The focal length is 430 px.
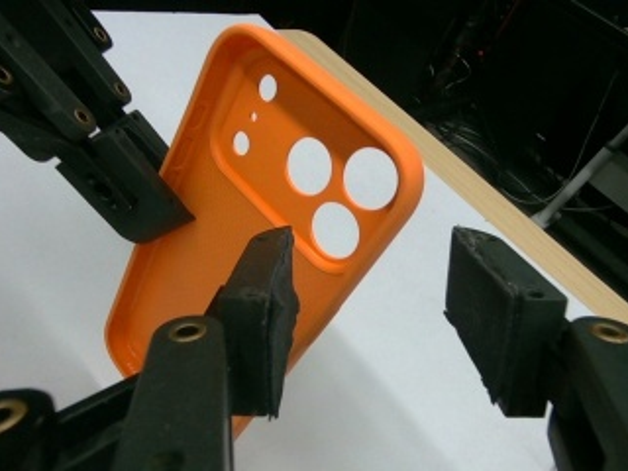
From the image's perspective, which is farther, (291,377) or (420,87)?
(420,87)

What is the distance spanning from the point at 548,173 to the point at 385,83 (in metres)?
0.831

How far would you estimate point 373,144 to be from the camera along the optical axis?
11.0cm

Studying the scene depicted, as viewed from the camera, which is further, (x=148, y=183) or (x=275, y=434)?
(x=275, y=434)

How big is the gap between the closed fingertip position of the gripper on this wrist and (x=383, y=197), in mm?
280

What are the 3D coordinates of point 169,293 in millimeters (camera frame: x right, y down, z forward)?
(-56, 22, 168)

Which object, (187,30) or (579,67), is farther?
(579,67)

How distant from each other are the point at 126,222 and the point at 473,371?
0.241 m

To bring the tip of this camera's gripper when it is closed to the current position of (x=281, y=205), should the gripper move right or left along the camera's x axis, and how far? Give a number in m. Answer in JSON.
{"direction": "left", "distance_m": 0.024}

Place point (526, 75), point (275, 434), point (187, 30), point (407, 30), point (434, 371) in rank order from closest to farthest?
point (275, 434), point (434, 371), point (187, 30), point (407, 30), point (526, 75)

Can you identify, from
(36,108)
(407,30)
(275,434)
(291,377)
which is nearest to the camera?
(36,108)

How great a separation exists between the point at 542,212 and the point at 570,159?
27.5 centimetres

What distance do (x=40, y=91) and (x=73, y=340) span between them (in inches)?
5.96

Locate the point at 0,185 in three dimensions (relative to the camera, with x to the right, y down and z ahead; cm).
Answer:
(-19.4, -3.1, 27.2)

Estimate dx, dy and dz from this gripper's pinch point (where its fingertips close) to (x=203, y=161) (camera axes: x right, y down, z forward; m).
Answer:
(-0.051, -0.031, 0.032)

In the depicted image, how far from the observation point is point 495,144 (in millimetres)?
1900

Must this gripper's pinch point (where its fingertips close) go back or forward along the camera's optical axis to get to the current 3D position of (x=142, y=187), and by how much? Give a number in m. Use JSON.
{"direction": "forward", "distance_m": 0.026}

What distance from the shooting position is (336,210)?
352mm

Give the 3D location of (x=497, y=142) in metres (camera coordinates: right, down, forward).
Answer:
(0.834, -0.424, 1.892)

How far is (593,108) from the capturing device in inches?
60.36

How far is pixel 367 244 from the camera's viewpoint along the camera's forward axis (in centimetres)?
11.2

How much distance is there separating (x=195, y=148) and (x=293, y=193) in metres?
0.040

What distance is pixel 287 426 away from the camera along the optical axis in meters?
0.226

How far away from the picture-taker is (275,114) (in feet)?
0.416

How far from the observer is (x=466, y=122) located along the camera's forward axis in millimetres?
1971

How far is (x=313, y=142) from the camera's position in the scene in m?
0.408

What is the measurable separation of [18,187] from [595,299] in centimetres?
49.4
